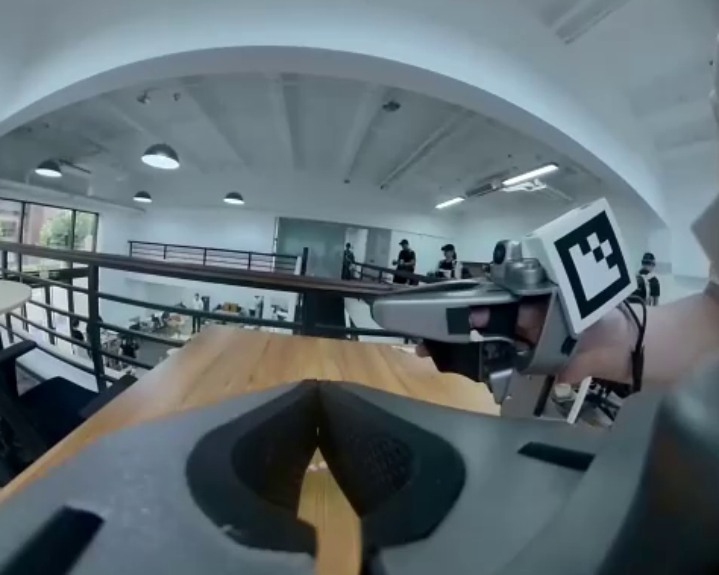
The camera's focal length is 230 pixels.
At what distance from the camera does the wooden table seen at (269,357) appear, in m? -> About 0.715 meters.
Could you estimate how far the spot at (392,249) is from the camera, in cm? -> About 759.9 centimeters.
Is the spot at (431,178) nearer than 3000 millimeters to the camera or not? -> No.
